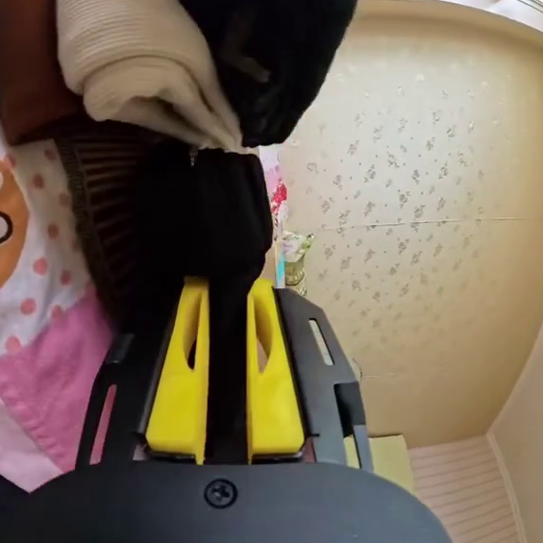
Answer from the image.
further back: the spot at column 418, row 424 or the spot at column 196, row 47: the spot at column 418, row 424
the spot at column 125, row 90 depth estimate: 8 centimeters
the spot at column 125, row 90 to the spot at column 457, row 264 straight line: 226 centimeters
depth diff the spot at column 457, row 264 - the spot at column 62, row 200: 167 centimeters
estimated depth of the spot at column 65, row 209: 13 centimeters
